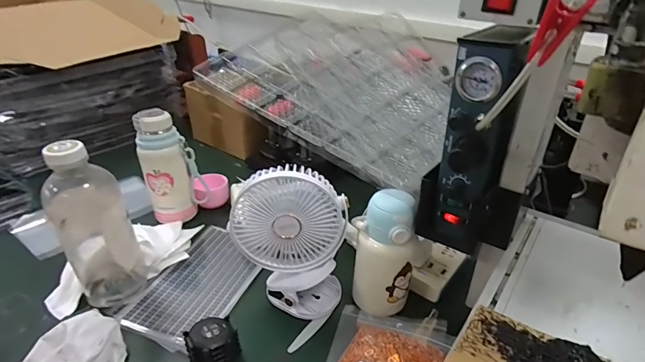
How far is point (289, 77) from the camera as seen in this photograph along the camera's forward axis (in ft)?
2.245

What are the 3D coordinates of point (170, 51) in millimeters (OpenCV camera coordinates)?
(-388, -332, 1046)

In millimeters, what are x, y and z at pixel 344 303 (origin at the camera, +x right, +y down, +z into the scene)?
(34, 182, 565)

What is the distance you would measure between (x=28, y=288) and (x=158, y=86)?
23.58 inches

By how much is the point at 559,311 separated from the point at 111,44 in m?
1.433

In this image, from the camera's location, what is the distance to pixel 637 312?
361 mm

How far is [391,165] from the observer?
526 millimetres

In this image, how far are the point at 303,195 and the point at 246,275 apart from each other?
17.3 centimetres

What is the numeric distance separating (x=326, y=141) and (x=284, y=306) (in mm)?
241

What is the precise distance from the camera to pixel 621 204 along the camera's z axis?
0.679 feet

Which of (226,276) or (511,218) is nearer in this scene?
(511,218)

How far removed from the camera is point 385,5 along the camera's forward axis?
57.25 inches

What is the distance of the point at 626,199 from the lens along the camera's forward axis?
0.205 meters

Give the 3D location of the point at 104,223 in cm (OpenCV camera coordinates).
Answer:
(-27.0, 5.4, 50.6)

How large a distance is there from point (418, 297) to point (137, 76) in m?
0.853

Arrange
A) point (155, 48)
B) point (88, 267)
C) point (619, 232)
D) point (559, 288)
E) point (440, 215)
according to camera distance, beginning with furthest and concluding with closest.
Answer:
1. point (155, 48)
2. point (88, 267)
3. point (440, 215)
4. point (559, 288)
5. point (619, 232)

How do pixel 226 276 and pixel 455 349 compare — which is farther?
pixel 226 276

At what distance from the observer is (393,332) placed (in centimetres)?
49.1

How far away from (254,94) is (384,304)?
38.3 cm

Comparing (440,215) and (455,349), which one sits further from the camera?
(440,215)

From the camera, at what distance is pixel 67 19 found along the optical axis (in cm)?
119.1

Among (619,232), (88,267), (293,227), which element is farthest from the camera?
(88,267)

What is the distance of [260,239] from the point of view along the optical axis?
538mm
